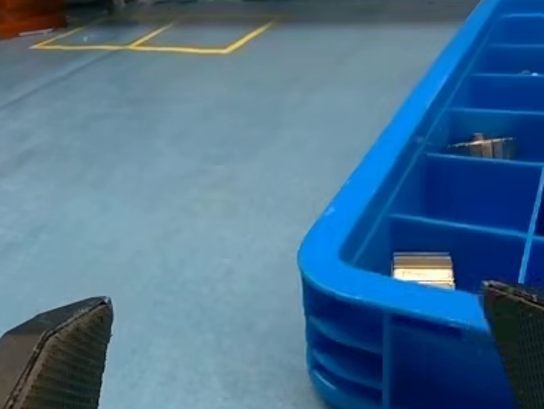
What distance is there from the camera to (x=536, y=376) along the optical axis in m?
0.089

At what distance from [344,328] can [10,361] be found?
0.121 m

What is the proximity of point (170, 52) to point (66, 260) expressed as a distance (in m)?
0.378

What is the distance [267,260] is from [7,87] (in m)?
0.425

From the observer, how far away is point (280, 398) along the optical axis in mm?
207

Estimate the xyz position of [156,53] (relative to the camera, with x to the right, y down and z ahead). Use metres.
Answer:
(-0.127, -0.164, 0.620)

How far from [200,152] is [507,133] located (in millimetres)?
197

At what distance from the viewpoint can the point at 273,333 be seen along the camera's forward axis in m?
0.236

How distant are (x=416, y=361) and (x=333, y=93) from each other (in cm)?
32.4

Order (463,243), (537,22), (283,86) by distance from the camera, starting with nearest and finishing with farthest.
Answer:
(463,243), (537,22), (283,86)

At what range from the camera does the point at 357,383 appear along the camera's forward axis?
0.192 meters

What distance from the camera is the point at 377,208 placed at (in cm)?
21.4

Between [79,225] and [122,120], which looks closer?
[79,225]

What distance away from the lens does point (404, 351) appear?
0.168 m

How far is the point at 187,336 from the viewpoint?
238mm

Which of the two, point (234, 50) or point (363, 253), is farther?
point (234, 50)

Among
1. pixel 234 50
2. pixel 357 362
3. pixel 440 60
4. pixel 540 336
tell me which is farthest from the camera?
pixel 234 50

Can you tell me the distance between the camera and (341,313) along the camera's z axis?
176 millimetres

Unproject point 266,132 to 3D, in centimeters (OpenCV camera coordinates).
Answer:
(-0.5, -5.1, 41.0)

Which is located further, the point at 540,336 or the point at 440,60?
the point at 440,60

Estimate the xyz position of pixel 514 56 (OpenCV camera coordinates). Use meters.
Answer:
(0.153, -0.093, 0.370)

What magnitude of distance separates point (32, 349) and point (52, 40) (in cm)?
73.7

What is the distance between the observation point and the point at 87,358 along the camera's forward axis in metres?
0.090
